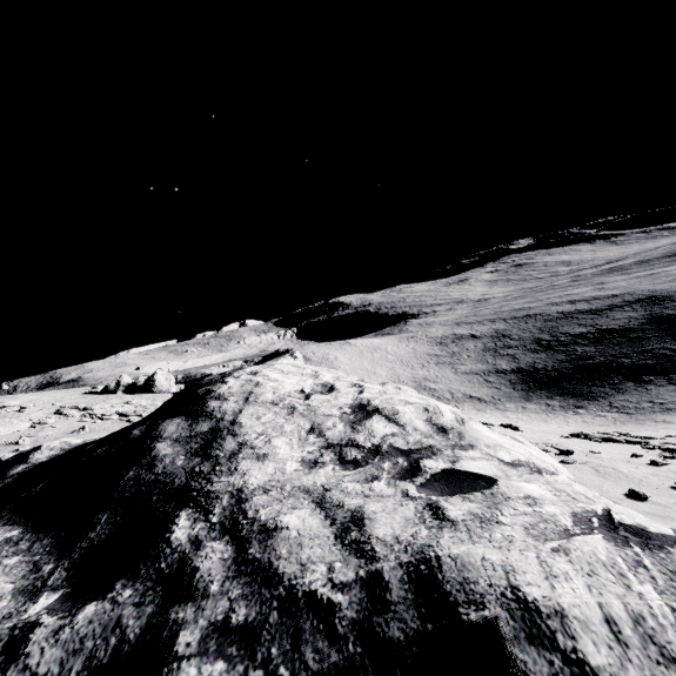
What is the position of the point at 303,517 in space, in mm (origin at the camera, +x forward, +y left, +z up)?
(4459, 392, -2133)

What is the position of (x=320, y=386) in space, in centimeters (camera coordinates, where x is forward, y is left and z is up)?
(831, 37, -110)

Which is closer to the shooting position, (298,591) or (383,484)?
(298,591)

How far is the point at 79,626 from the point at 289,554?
79.4 inches

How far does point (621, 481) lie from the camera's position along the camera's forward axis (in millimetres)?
12229

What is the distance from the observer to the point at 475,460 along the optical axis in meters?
5.83

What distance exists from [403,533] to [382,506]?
1.91 feet

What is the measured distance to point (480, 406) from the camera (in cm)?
6437

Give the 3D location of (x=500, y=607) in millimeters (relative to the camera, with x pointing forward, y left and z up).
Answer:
(2936, -1280, -2129)

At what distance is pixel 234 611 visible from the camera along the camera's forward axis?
344 cm

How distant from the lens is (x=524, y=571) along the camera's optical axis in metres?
3.20

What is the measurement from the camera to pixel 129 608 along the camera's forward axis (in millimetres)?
3752

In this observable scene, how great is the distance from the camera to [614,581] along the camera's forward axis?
312 cm

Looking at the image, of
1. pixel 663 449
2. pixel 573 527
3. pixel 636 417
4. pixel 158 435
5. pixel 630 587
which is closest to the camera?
pixel 630 587

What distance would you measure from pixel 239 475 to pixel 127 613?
5.85ft

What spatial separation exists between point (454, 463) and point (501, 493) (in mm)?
1105

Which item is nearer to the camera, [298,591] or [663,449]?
[298,591]

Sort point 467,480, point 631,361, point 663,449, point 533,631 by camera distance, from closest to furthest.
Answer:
point 533,631 < point 467,480 < point 663,449 < point 631,361

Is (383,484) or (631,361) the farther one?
(631,361)

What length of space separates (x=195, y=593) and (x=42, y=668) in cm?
129

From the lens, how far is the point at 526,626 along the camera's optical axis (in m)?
2.81

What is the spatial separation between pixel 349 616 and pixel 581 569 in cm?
206

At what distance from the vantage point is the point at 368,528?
417 centimetres
